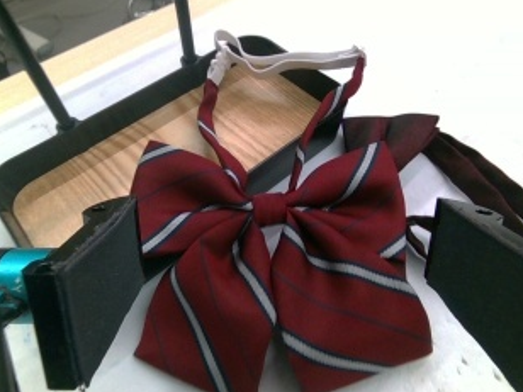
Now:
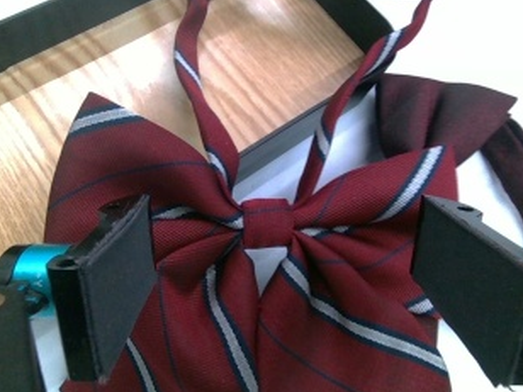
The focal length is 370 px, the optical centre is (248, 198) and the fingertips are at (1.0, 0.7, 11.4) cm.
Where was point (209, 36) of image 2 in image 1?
[220, 112]
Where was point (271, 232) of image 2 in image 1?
[272, 210]
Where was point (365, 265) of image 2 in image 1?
[343, 227]
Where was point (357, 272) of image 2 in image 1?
[338, 232]
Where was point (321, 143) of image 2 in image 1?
[299, 155]
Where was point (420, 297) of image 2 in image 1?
[386, 246]
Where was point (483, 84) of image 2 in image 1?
[414, 112]
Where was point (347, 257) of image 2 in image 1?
[328, 222]
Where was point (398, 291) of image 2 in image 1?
[370, 244]
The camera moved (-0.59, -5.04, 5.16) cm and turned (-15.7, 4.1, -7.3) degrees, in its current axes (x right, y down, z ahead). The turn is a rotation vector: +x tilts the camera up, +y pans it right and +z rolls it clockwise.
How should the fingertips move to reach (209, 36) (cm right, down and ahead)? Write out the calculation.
In image 1: (220, 112)
Lens distortion: small
Corrected for the turn = (220, 112) rotated by (15.7, -4.1, 7.3) degrees = (208, -11)
Shift in y = -11 − 36 = -47 px
Pixels from centre = -11 − 198 = -209 px
Depth = (focal length × move down − pixels from centre × move ahead) / shift = (370 × (-5.04) − (-209) × 5.16) / (-47) = (-1864.8 − (-1078.44)) / (-47) = -786.36 / (-47) = 16.7 cm
Right of the camera = (x − centre x) × depth / focal length = (209 − 248) × 16.7 / 370 = -1.8 cm
Down from the camera = (y − centre y) × depth / focal length = (36 − 198) × 16.7 / 370 = -7.3 cm
From the fingertips = (right, down, depth) − fingertips = (-1.8, -7.3, 16.7) − (1.0, 0.7, 11.4) = (-2.8, -8.0, 5.3) cm
Between the fingers? no
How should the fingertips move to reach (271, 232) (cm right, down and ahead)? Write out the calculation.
In image 1: (272, 210)
Lens distortion: small
Corrected for the turn = (272, 210) rotated by (15.7, -4.1, 7.3) degrees = (251, 109)
Shift in y = 109 − 232 = -123 px
Pixels from centre = 109 − 198 = -89 px
Depth = (focal length × move down − pixels from centre × move ahead) / shift = (370 × (-5.04) − (-89) × 5.16) / (-123) = (-1864.8 − (-459.24)) / (-123) = -1405.56 / (-123) = 11.4 cm
Right of the camera = (x − centre x) × depth / focal length = (271 − 248) × 11.4 / 370 = 0.7 cm
Down from the camera = (y − centre y) × depth / focal length = (232 − 198) × 11.4 / 370 = 1.0 cm
From the fingertips = (right, down, depth) − fingertips = (0.7, 1.0, 11.4) − (1.0, 0.7, 11.4) = (-0.3, 0.3, 0.0) cm
Between the fingers? yes
